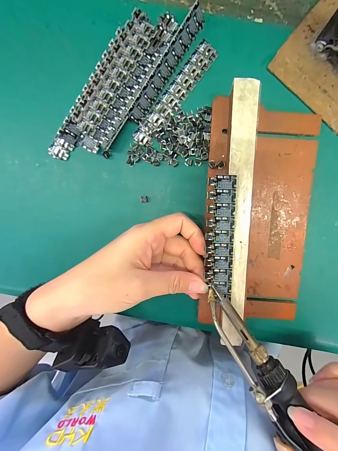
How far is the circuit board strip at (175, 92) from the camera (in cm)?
20.1
